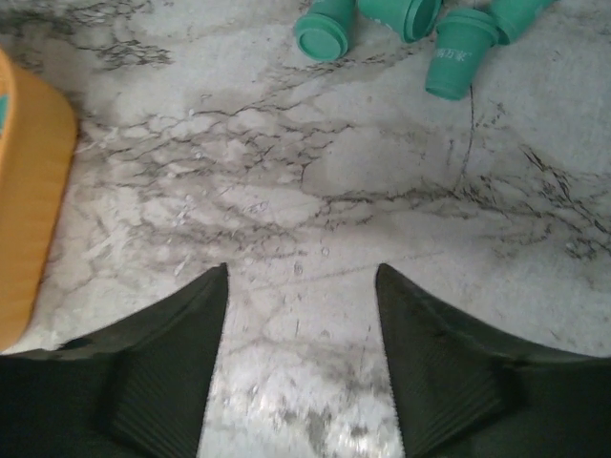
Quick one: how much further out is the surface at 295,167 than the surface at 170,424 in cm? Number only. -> 16.9
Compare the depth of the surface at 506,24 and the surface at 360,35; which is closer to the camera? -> surface at 506,24
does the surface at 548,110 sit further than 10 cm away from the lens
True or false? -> True
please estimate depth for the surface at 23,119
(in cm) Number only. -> 24.2
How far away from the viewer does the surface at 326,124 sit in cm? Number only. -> 25.6
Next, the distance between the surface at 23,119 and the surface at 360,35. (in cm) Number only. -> 23.0
